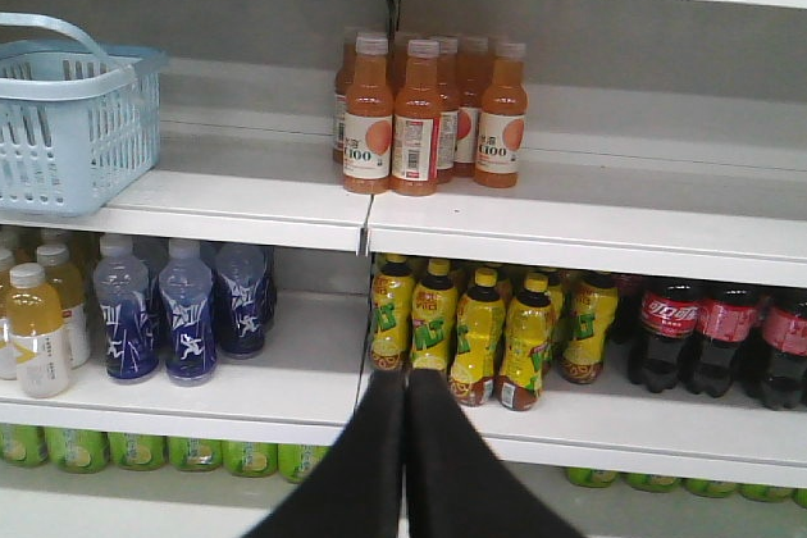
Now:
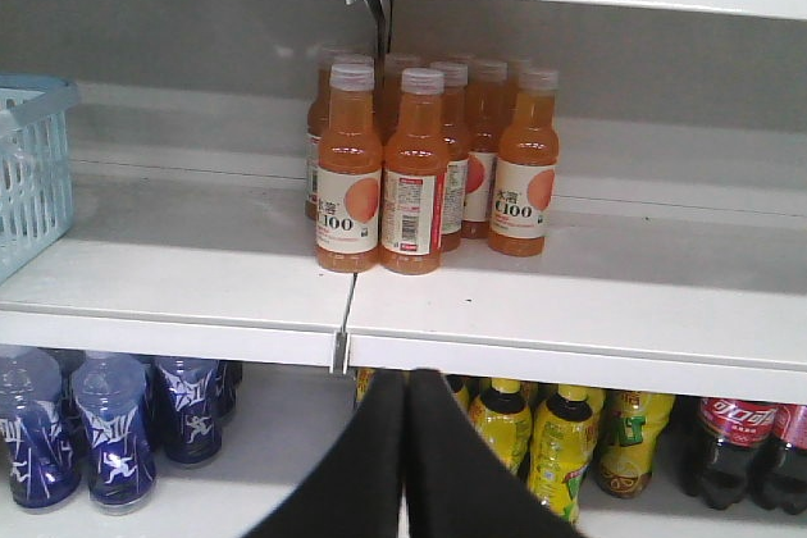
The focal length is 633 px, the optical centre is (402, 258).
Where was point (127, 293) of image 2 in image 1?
[208, 201]
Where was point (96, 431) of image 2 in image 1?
[176, 316]
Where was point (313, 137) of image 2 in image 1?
[339, 96]
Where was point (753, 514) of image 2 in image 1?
[684, 397]
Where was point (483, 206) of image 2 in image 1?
[470, 150]
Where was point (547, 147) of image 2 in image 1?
[518, 102]
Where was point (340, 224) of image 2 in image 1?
[361, 156]
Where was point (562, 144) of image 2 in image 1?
[530, 103]
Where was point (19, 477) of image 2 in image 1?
[115, 353]
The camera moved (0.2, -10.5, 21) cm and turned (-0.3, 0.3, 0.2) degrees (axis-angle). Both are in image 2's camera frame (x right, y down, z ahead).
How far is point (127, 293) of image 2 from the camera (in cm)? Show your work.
Match in image 1: (208, 201)
Lens distortion: small
With the camera's turn undone = (208, 201) rotated by (0.3, -0.3, -0.2) degrees = (204, 198)
Disparity in y = 198 - 293 = -95 px
Pixels from centre = 198 - 258 = -60 px
Depth = (focal length * move down - pixels from centre * move ahead) / disparity = (633 * (-10.5) - (-60) * 21) / (-95) = (-6646.5 - (-1260)) / (-95) = -5386.5 / (-95) = 56.7 cm
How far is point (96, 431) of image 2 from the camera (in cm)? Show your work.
Match in image 1: (176, 316)
Lens distortion: small
With the camera's turn undone = (176, 316) rotated by (0.3, -0.3, -0.2) degrees = (173, 314)
Disparity in y = 314 - 431 = -117 px
Pixels from centre = 314 - 258 = 56 px
Depth = (focal length * move down - pixels from centre * move ahead) / disparity = (633 * (-10.5) - 56 * 21) / (-117) = (-6646.5 - 1176) / (-117) = -7822.5 / (-117) = 66.9 cm
